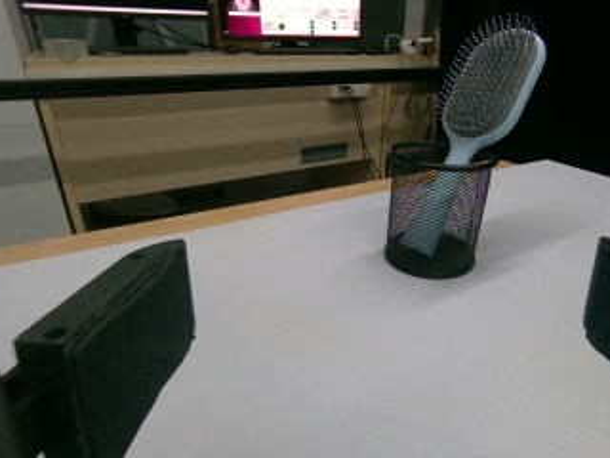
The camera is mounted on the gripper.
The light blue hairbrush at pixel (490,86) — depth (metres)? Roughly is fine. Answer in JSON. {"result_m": 0.33}
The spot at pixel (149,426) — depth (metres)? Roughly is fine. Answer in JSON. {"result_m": 0.22}
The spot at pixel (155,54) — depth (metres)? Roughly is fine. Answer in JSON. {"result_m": 1.55}
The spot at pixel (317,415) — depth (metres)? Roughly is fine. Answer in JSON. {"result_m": 0.22}
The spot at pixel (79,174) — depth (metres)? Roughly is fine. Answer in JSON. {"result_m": 1.33}
